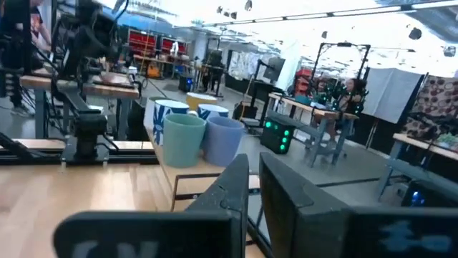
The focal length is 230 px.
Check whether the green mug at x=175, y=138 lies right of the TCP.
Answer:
No
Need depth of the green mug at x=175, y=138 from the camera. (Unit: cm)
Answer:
~46.9 cm
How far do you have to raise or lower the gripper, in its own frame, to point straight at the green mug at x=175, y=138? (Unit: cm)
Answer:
Down by 13.0 cm
